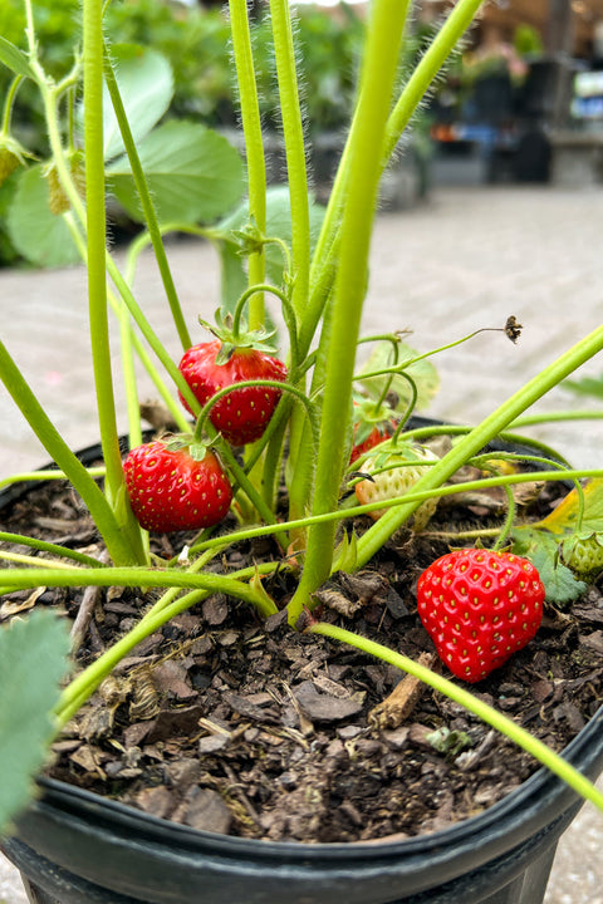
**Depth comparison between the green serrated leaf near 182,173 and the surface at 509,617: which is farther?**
the green serrated leaf near 182,173

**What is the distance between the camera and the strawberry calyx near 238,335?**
approximately 373 mm

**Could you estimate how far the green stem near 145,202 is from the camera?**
approximately 371 mm

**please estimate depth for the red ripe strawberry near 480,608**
approximately 347 mm

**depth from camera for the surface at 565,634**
approximately 373 mm

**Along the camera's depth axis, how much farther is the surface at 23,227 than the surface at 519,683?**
approximately 153 mm

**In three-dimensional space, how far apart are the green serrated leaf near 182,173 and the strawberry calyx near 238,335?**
approximately 130 mm

